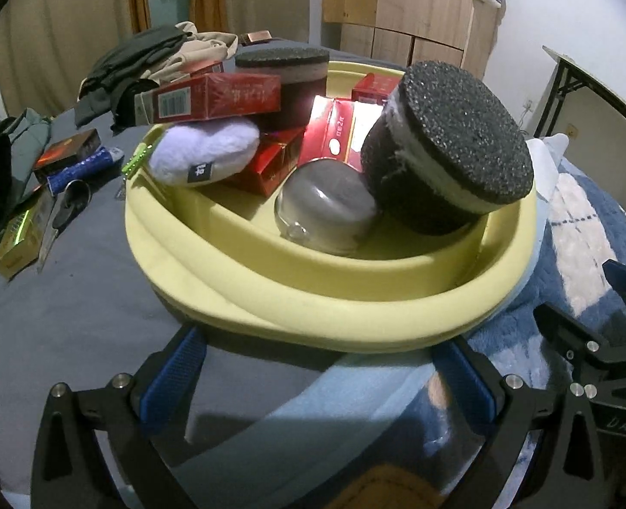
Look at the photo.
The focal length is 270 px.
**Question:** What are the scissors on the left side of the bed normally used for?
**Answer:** Cutting things.

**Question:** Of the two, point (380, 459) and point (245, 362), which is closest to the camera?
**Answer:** point (380, 459)

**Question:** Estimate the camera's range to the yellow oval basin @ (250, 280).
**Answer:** 7.6 cm

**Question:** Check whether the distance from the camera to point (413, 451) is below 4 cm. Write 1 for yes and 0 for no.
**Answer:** 0

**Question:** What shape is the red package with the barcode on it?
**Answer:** It is a rectangular box.

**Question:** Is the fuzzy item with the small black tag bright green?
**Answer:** No, it's pale lavender.

